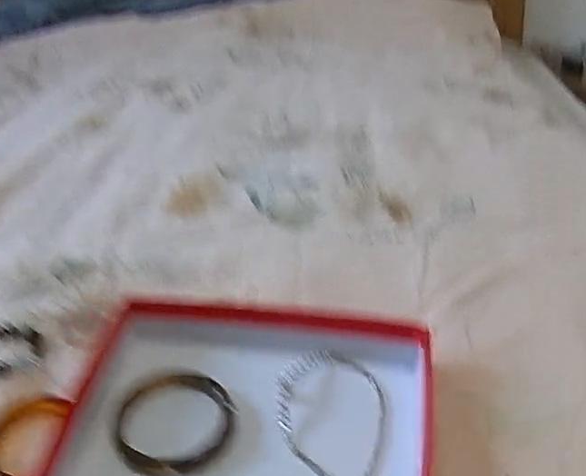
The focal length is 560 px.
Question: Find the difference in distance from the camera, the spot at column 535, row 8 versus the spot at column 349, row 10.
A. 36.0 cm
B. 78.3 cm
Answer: A

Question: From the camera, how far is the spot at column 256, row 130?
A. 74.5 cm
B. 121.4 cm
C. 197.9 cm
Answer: A

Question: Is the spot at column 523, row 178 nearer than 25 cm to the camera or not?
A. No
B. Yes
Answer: A

